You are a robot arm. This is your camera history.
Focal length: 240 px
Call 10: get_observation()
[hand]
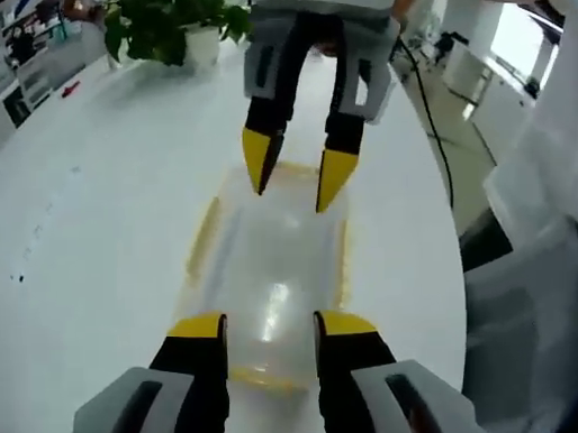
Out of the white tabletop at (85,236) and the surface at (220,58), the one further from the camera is the surface at (220,58).
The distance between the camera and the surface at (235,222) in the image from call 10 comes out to 0.26 meters.
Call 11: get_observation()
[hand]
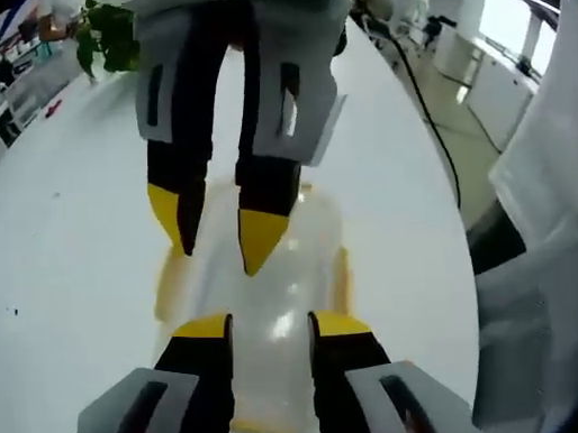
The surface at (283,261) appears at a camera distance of 0.22 meters.
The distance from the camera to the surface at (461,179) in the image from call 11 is 1.48 meters.
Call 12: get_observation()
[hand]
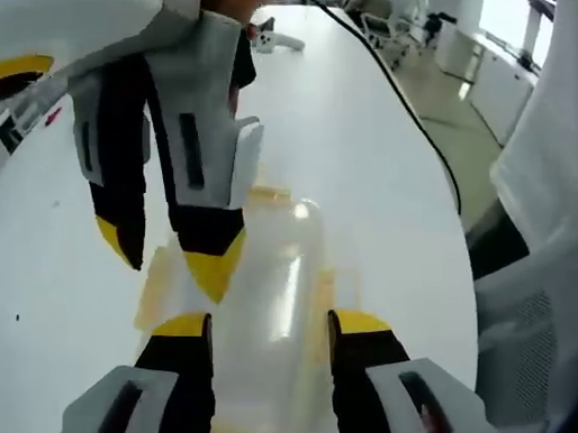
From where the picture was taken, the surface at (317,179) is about 0.28 meters away.
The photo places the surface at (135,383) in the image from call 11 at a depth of 0.04 meters.
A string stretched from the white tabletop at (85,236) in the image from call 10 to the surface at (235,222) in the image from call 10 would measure 0.21 meters.
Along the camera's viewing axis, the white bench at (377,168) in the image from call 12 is 0.29 meters out.
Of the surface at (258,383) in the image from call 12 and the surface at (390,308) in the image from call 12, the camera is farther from the surface at (390,308) in the image from call 12.
